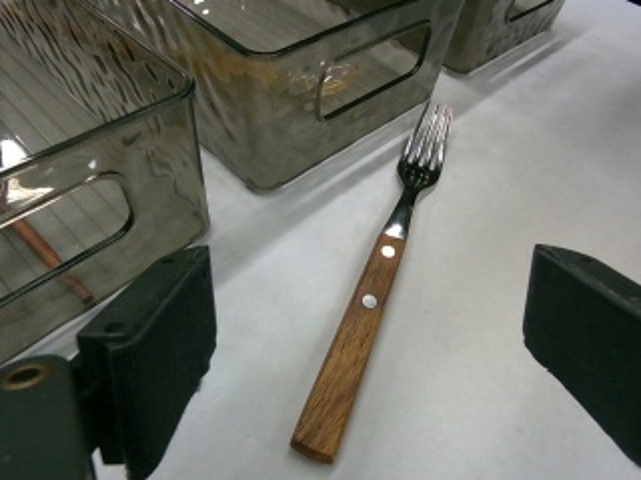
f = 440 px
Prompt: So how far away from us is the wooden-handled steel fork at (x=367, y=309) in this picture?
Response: around 17.5 cm

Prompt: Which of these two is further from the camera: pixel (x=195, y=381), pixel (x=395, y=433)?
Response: pixel (x=395, y=433)

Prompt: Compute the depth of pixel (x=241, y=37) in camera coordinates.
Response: around 30.9 cm

